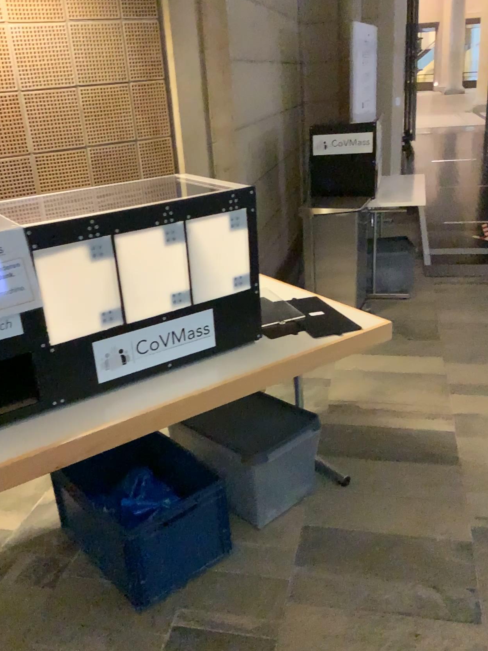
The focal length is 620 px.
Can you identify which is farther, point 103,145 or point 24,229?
point 103,145

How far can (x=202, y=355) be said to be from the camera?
6.54ft

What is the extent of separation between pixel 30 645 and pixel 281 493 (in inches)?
39.3

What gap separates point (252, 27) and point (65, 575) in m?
3.71

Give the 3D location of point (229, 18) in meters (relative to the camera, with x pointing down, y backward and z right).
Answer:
(-1.98, -4.05, -0.10)

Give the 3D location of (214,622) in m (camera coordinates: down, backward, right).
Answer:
(0.92, -1.93, -0.09)

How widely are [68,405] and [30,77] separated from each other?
5.04ft

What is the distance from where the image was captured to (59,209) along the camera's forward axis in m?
1.82

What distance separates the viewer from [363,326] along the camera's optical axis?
2144 millimetres

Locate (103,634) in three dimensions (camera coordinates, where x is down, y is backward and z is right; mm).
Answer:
(957, -1923, -437)

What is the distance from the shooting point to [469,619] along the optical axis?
1870mm

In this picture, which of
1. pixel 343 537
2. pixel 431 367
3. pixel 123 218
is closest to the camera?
pixel 123 218

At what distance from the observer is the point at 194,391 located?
5.99 feet

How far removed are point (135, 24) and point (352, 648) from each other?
260 cm

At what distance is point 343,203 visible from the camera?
438 centimetres

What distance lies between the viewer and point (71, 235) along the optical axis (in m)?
1.64

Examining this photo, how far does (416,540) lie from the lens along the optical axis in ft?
7.25

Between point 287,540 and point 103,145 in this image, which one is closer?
point 287,540

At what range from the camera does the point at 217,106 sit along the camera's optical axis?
309cm

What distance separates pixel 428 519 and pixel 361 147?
111 inches

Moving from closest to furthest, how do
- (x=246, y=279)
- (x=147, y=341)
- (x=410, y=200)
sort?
1. (x=147, y=341)
2. (x=246, y=279)
3. (x=410, y=200)

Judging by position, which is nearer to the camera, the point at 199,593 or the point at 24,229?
the point at 24,229

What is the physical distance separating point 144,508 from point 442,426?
1.53 metres
